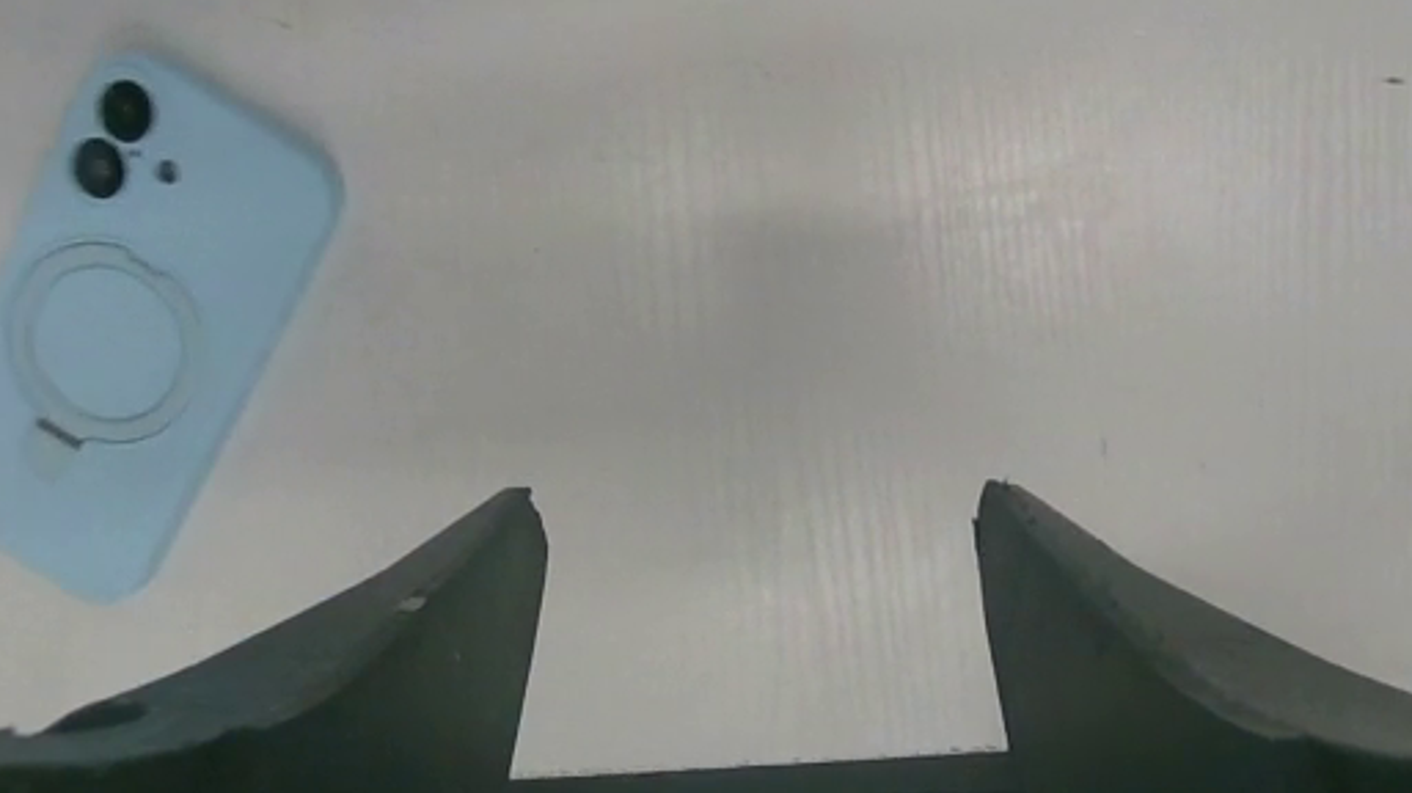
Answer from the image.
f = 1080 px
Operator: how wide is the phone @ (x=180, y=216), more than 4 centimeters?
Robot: yes
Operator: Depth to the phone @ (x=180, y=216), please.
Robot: 28.8 centimeters
